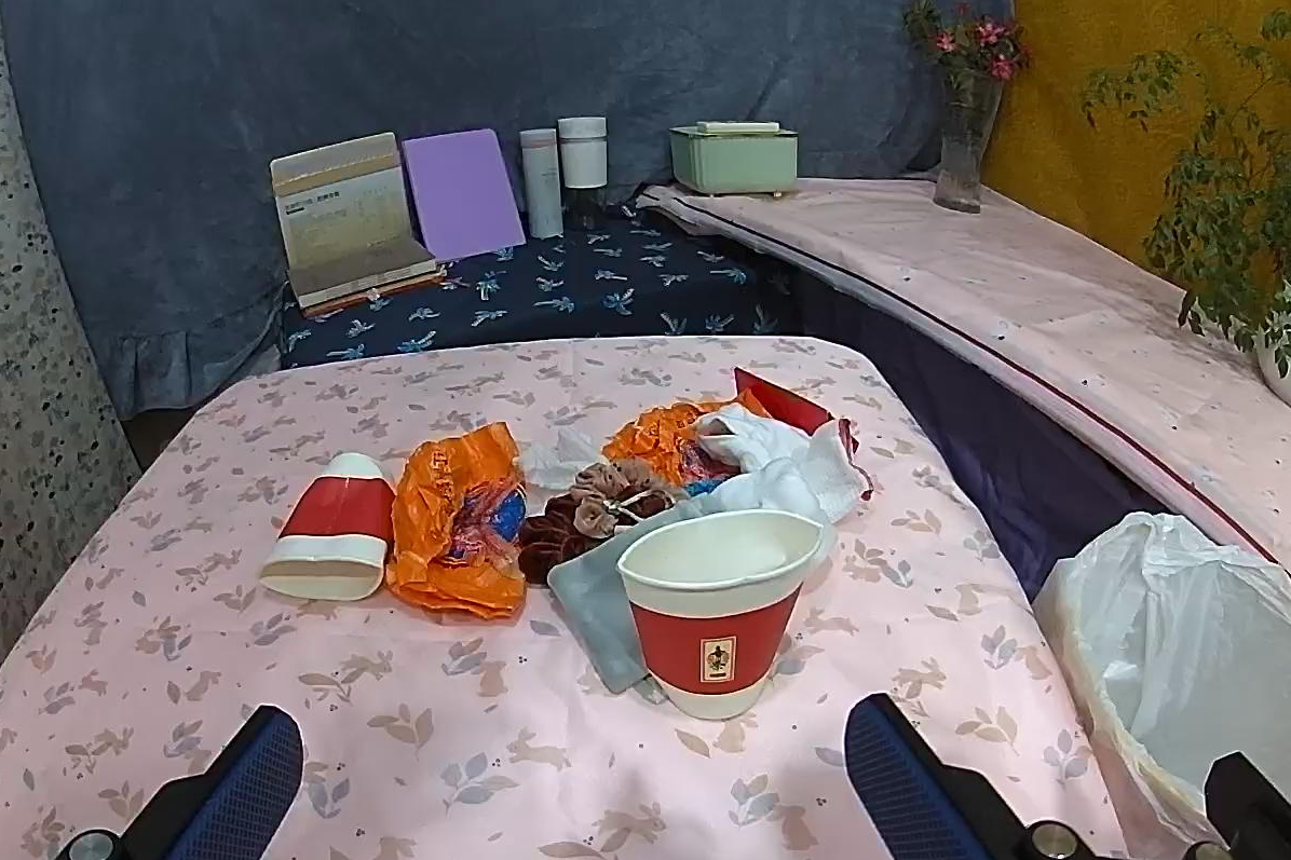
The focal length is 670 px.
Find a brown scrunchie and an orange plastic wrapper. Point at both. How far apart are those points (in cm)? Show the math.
Brown scrunchie: at (588, 517), depth ≈ 36.5 cm
Orange plastic wrapper: at (459, 528), depth ≈ 40.6 cm
Difference across the image ≈ 7.9 cm
Depth difference = 40.6 − 36.5 = 4.1 cm
Total distance = √(difference across the image² + depth difference²) = √(7.9² + 4.1²) = 8.9 cm
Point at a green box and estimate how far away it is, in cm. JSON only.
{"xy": [734, 155], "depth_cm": 93.0}
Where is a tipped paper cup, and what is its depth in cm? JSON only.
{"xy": [335, 531], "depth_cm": 36.7}
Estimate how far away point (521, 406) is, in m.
0.537
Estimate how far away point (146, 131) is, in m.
0.709
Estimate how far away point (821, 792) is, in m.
0.258
